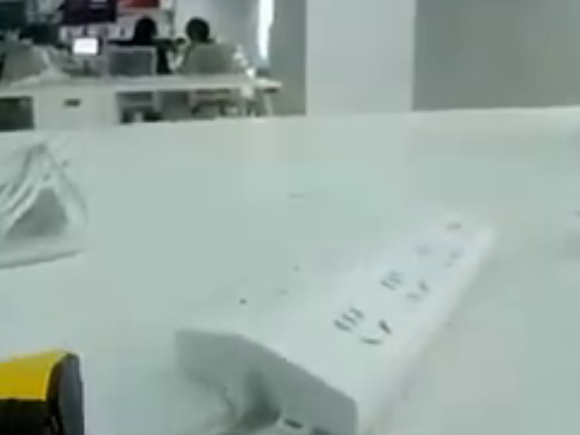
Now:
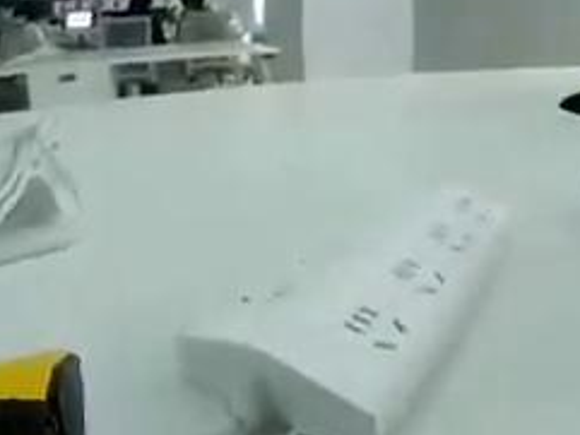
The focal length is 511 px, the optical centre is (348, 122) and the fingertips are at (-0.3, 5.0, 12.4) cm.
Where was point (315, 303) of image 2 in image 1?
[307, 304]
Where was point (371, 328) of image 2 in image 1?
[358, 326]
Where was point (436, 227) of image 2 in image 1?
[424, 245]
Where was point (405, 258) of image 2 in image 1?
[393, 270]
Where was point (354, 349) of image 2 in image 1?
[342, 344]
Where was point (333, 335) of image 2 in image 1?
[323, 331]
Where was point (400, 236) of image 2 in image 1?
[389, 251]
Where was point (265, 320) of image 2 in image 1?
[261, 318]
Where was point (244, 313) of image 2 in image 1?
[241, 312]
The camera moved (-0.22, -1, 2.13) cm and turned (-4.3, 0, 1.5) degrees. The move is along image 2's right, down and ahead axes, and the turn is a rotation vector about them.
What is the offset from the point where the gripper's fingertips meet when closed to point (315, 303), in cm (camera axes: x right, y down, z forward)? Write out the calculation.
Match in image 1: (307, 304)
Lens distortion: small
With the camera's turn undone = (307, 304) rotated by (4.3, 0, -1.5) degrees = (312, 263)
Shift in y = 263 - 303 = -40 px
Pixels from centre = 263 - 122 = 141 px
Depth = (focal length * move down - pixels from centre * move ahead) / shift = (511 * (-1) - 141 * 2.13) / (-40) = (-511 - 300.33) / (-40) = -811.33 / (-40) = 20.3 cm
Right of the camera ≈ -1.4 cm
Down from the camera ≈ 7.6 cm
From the fingertips = (right, down, depth) - fingertips = (-1.4, 7.6, 20.3) - (-0.3, 5.0, 12.4) = (-1.1, 2.6, 7.9) cm
Between the fingers? no
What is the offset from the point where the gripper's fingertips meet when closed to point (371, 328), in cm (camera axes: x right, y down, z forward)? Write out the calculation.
Match in image 1: (358, 326)
Lens distortion: significant, but it mostly cancels in the depth
With the camera's turn undone = (358, 326) rotated by (4.3, 0, -1.5) degrees = (362, 282)
Shift in y = 282 - 328 = -46 px
Pixels from centre = 282 - 122 = 160 px
Depth = (focal length * move down - pixels from centre * move ahead) / shift = (511 * (-1) - 160 * 2.13) / (-46) = (-511 - 340.8) / (-46) = -851.8 / (-46) = 18.5 cm
Right of the camera ≈ 0.9 cm
Down from the camera ≈ 7.9 cm
From the fingertips = (right, down, depth) - fingertips = (0.9, 7.9, 18.5) - (-0.3, 5.0, 12.4) = (1.2, 2.9, 6.1) cm
Between the fingers? no
